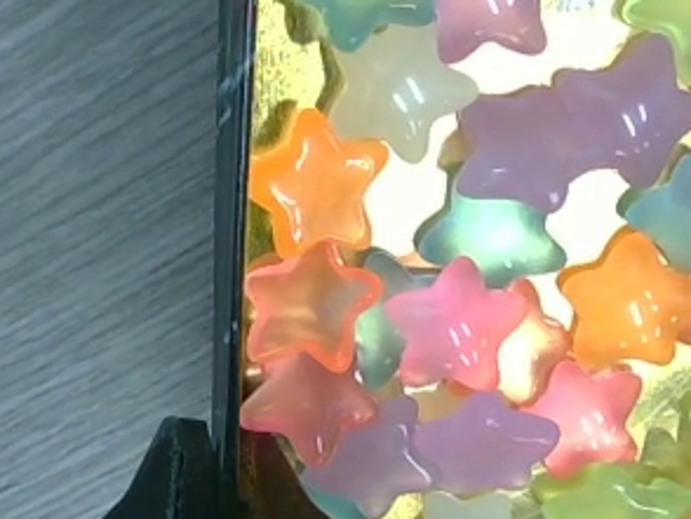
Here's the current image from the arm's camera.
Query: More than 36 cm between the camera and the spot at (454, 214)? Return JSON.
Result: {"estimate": false}
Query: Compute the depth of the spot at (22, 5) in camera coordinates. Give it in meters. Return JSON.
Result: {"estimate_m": 0.154}
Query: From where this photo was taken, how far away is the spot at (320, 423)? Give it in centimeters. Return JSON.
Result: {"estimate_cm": 15.9}
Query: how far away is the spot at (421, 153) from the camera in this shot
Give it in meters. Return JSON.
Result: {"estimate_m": 0.152}
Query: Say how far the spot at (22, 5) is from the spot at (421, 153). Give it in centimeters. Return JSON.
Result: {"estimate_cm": 7.1}
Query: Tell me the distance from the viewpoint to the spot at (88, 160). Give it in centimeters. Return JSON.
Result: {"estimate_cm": 16.0}
